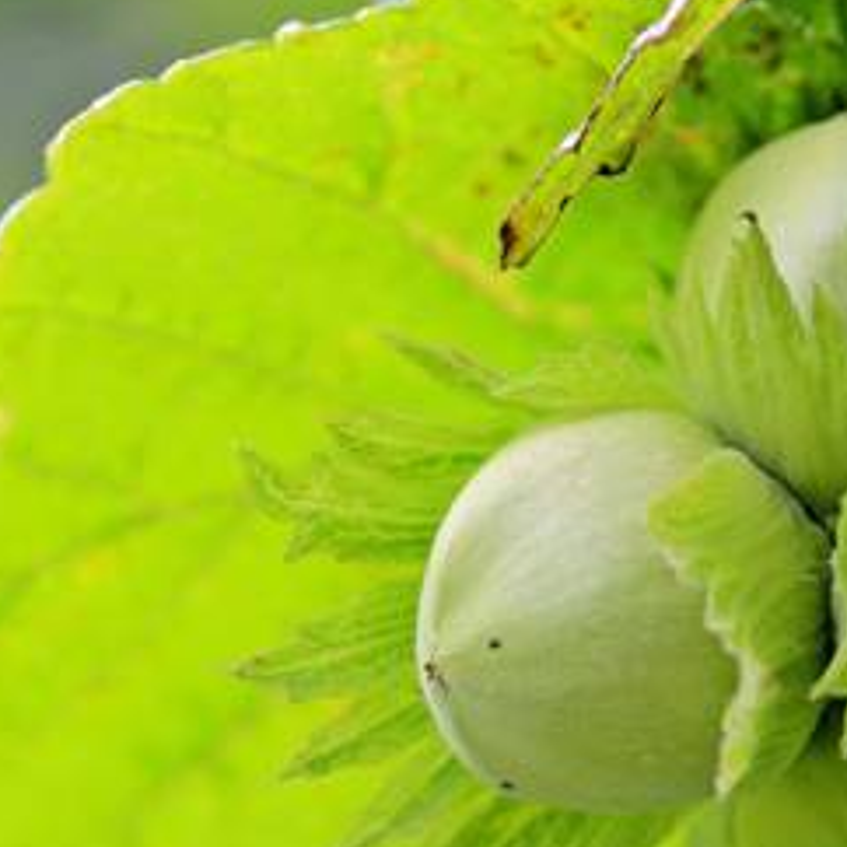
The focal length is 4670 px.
(1) So how far away from us is the green hazelnut at x=575, y=624 in this picture?
[a] 16 in
[b] 8 in
Solution: b
(2) Looking at this photo, what's the depth of the surface at x=236, y=148?
[a] 4 in
[b] 9 in
Solution: b
(3) Quick one: depth of the surface at x=449, y=820?
[a] 8 in
[b] 1 in
[c] 2 in
[d] 4 in
Solution: a
(4) So how far away from us is the surface at x=631, y=621 in this picture?
[a] 16 in
[b] 8 in
[c] 32 in
Solution: b
(5) So how far away from us is the surface at x=113, y=652 in this picture?
[a] 5 in
[b] 9 in
Solution: b
(6) From the surface at x=631, y=621, how far is the surface at x=113, y=652?
[a] 2 in
[b] 1 in
[c] 4 in
Solution: a
